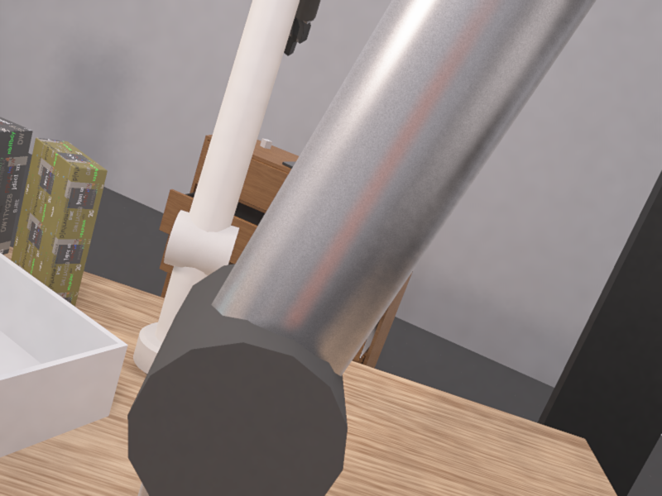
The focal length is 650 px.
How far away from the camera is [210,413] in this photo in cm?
30.2

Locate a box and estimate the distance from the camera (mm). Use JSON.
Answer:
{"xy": [58, 216], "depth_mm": 687}

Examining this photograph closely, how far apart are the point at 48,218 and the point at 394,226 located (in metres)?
0.524

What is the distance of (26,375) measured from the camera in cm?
49.2

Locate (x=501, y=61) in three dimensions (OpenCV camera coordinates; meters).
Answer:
(0.072, -0.079, 0.275)

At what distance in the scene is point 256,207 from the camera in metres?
1.971

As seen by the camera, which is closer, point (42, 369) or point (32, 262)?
point (42, 369)

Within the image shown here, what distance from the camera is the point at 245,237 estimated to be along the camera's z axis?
183.0 cm

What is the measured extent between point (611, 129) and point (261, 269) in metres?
2.729

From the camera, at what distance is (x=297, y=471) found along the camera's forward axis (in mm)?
313

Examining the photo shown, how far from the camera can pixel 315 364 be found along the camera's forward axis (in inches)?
12.08

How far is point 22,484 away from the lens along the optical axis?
0.489 m

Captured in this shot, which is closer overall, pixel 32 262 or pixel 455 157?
pixel 455 157

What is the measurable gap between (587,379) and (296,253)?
1.493 m

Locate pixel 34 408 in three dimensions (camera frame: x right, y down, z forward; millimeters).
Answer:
(-233, 127, 514)

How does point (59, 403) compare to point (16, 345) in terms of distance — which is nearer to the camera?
point (59, 403)

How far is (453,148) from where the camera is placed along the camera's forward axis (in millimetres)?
286

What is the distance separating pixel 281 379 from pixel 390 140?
0.386 feet
